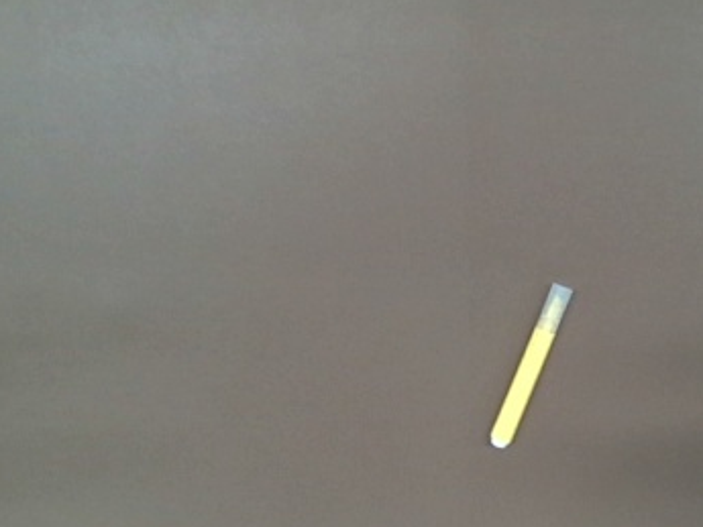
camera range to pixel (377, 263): 58.7 centimetres
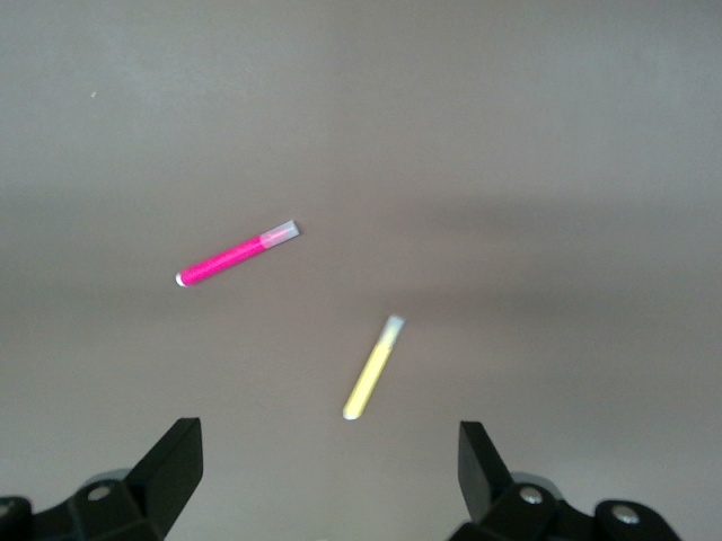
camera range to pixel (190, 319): 45.8 centimetres
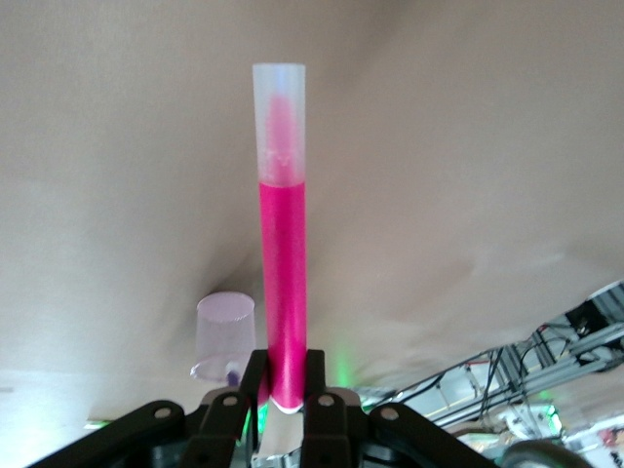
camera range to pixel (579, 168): 42.7 centimetres
